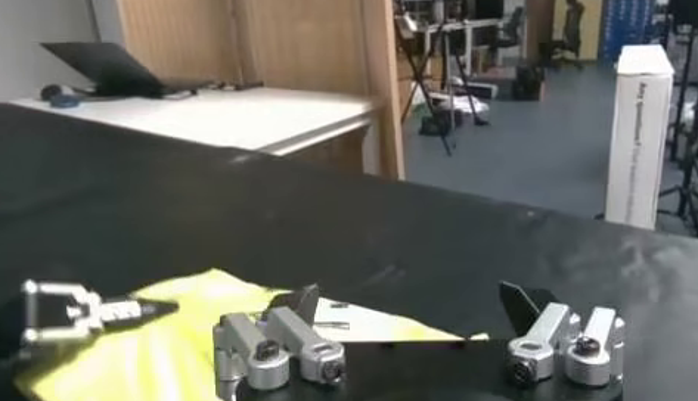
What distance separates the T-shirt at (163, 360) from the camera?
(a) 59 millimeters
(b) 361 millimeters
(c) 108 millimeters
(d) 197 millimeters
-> b
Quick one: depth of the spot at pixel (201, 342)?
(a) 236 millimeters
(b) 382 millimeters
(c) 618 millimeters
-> b
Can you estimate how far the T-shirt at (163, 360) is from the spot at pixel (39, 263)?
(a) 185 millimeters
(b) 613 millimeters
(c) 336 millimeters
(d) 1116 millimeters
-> c
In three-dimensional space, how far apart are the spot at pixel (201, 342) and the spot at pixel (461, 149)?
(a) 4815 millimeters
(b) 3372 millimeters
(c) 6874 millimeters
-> b
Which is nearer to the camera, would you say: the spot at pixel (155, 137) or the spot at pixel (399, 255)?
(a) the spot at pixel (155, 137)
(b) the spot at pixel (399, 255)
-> b
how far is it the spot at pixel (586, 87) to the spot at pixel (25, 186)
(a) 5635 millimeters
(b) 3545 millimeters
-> a
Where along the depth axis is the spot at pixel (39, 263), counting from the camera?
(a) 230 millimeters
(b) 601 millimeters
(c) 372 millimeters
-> b
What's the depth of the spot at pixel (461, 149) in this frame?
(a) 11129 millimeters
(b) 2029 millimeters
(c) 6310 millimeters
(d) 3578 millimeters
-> d
